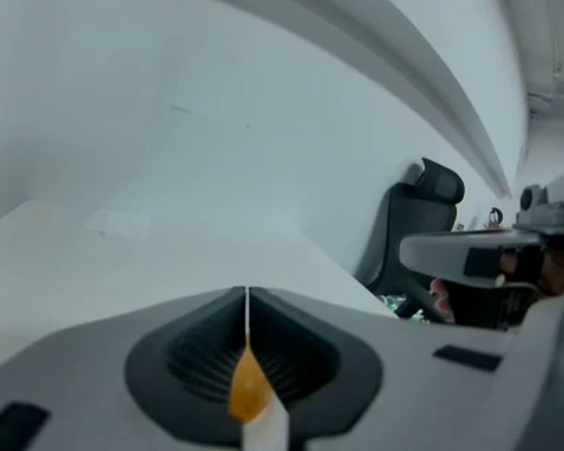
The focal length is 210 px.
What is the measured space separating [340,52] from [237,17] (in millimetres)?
321

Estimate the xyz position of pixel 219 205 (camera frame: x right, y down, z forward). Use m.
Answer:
(-0.163, -0.050, 0.531)

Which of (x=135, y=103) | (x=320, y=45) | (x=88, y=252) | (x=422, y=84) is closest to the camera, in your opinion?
(x=88, y=252)

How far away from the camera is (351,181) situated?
2.361 feet

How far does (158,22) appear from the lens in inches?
10.49

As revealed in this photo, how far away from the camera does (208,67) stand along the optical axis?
1.195ft

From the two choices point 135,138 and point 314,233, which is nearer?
point 135,138

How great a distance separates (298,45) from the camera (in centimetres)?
42.8

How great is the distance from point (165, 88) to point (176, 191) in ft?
0.799

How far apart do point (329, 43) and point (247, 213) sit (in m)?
0.550

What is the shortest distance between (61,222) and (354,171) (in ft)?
2.742

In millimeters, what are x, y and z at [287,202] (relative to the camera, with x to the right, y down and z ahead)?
(17, -68, 629)

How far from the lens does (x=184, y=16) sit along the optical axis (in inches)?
11.14

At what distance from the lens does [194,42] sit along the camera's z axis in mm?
323

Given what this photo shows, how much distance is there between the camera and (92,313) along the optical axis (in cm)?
20.2

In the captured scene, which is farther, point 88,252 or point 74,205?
point 74,205

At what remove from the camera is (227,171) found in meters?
0.500

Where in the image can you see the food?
[249, 386]
